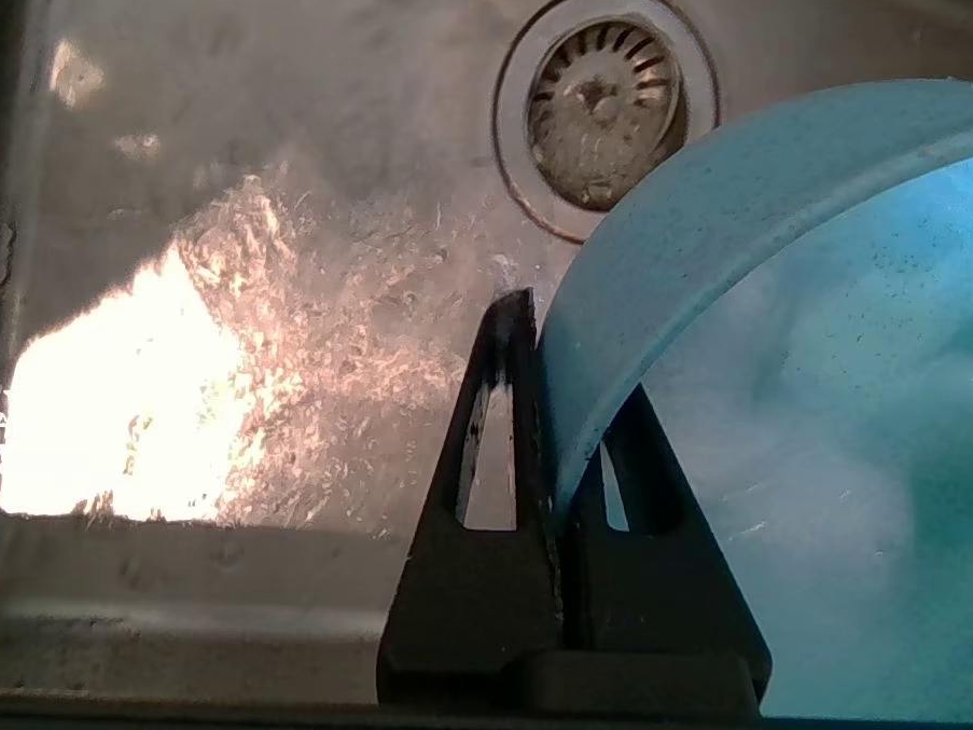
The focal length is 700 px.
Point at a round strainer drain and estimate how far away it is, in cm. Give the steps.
Position in the image: (605, 100)
Opposite edges: (503, 177), (683, 20)
Size in the image = √((683 - 503)² + (177 - 20)²) = 239 px
True size ≈ 11.7 cm
Distance from the camera = focal length × true size / size in the image = 700 × 11.7 / 239 = 34.3 cm
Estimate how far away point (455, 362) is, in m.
0.333
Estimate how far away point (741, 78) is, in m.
0.350
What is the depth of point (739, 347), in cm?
15.9
